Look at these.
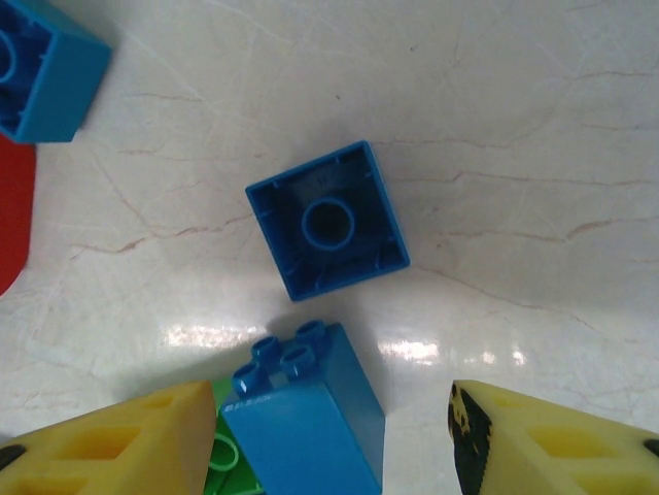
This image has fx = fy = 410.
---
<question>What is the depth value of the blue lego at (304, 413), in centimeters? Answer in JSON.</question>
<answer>{"result_cm": 10.3}</answer>
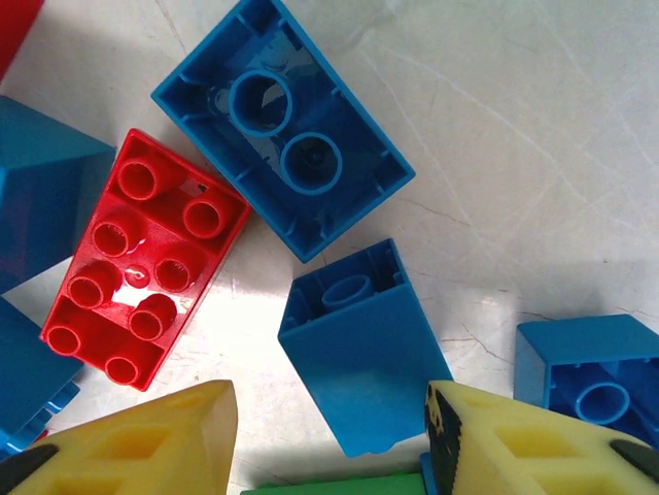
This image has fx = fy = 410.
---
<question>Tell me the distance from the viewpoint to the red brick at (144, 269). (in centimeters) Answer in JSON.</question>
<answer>{"result_cm": 9.8}</answer>
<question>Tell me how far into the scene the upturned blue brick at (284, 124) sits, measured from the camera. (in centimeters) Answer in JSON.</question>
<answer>{"result_cm": 8.2}</answer>
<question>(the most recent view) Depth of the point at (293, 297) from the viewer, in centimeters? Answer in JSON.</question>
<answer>{"result_cm": 10.5}</answer>
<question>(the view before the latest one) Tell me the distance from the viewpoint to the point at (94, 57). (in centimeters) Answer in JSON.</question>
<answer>{"result_cm": 11.1}</answer>
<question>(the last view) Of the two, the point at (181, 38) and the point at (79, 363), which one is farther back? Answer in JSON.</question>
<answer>{"result": "point at (79, 363)"}</answer>
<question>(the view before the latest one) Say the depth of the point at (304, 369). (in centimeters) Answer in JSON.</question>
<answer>{"result_cm": 10.5}</answer>
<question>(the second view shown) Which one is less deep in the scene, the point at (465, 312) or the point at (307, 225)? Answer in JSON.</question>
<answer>{"result": "point at (307, 225)"}</answer>
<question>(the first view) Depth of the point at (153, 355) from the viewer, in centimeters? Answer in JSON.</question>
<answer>{"result_cm": 14.5}</answer>
